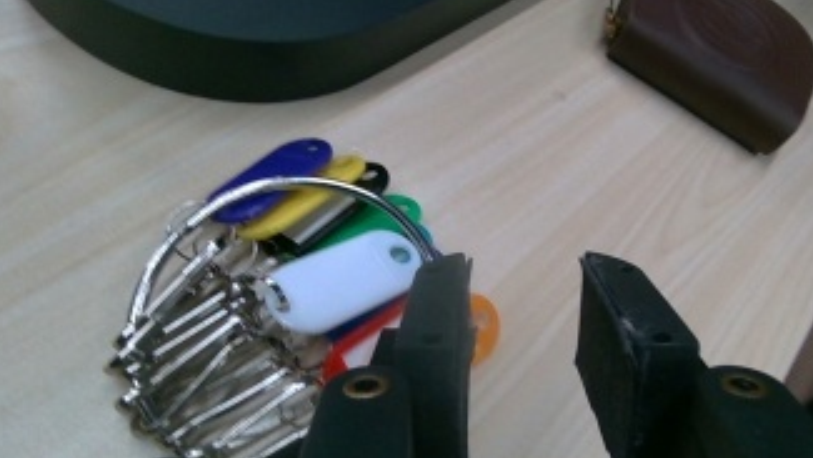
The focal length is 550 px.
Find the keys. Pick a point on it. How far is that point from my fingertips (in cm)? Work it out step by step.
Where the fingertips would meet: at (519, 301), depth ≈ 11.4 cm
Keys: at (318, 276), depth ≈ 14.9 cm
Forward = object depth − fingertip depth = 14.9 − 11.4 = 3.5 cm
Right of the fingertips ≈ -5.2 cm
Down from the fingertips ≈ -0.4 cm
Straight-line distance = √(forward² + right² + down²) = √(3.5² + (-5.2)² + (-0.4)²) = 6.3 cm
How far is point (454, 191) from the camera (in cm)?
20.3
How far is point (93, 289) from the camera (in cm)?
14.9
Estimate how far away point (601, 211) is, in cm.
22.4
